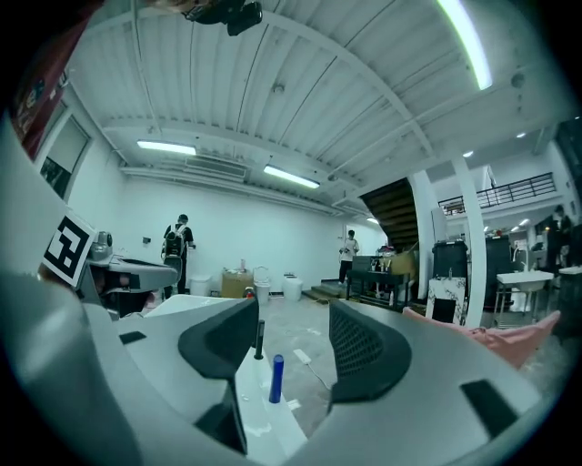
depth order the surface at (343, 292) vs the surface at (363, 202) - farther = surface at (363, 202)
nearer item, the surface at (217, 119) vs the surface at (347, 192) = surface at (217, 119)
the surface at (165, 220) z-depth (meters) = 2.5
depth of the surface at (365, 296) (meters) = 2.3
